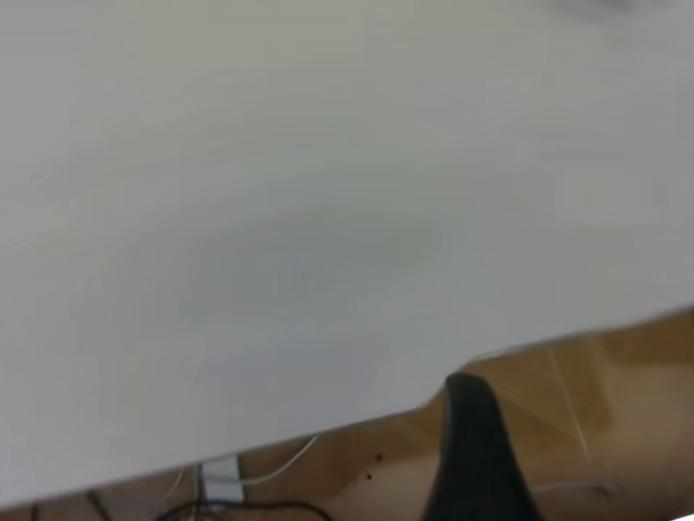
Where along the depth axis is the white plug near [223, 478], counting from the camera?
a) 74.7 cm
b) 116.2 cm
b) 116.2 cm
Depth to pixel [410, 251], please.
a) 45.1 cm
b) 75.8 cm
a) 45.1 cm
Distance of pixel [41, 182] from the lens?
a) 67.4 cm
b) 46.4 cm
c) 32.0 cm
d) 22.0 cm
b) 46.4 cm
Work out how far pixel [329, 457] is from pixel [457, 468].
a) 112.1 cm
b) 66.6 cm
a) 112.1 cm
